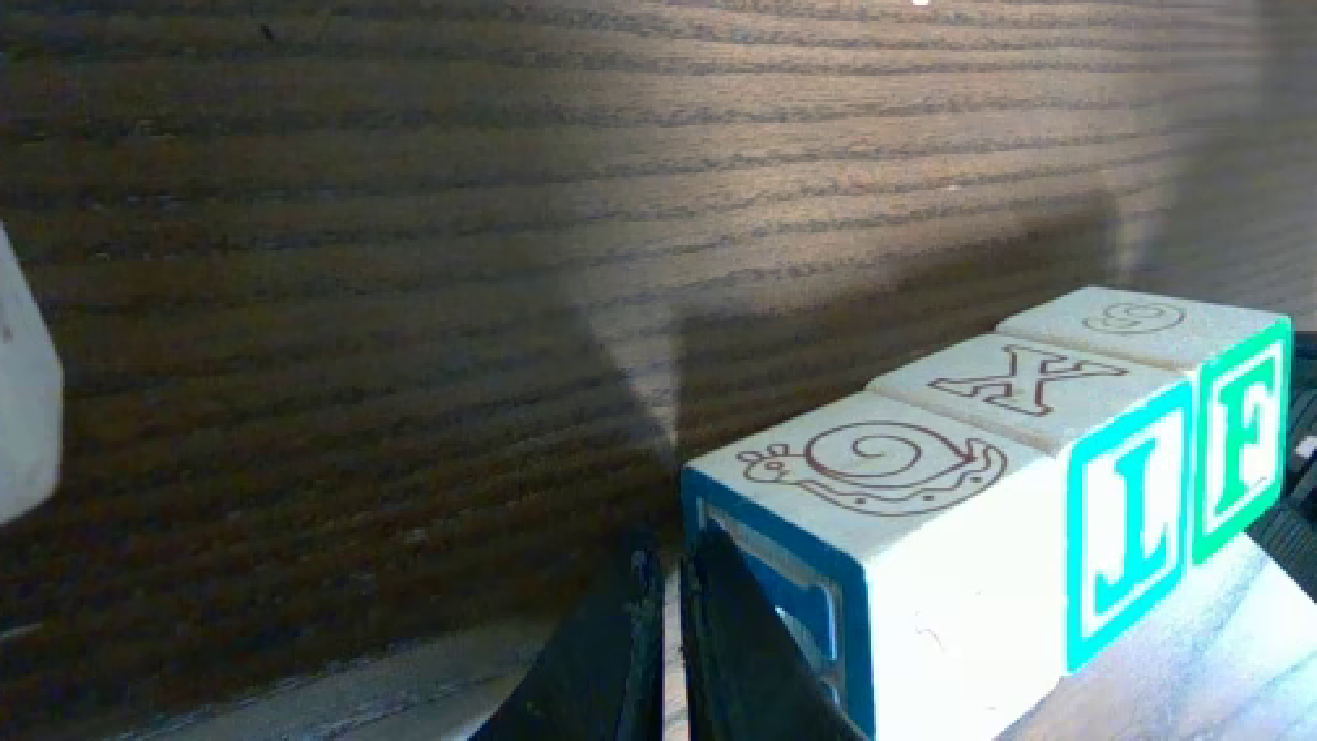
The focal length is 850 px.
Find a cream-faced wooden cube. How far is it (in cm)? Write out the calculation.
Pixel: (1224, 345)
Edges: (1115, 291), (1279, 487)
Size in the image = √((1279 - 1115)² + (487 - 291)²) = 256 px
True size ≈ 3.6 cm
Distance = focal length × true size / size in the image = 850 × 3.6 / 256 = 12.0 cm
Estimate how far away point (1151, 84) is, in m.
0.150
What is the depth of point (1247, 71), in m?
0.171
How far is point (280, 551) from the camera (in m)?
0.075
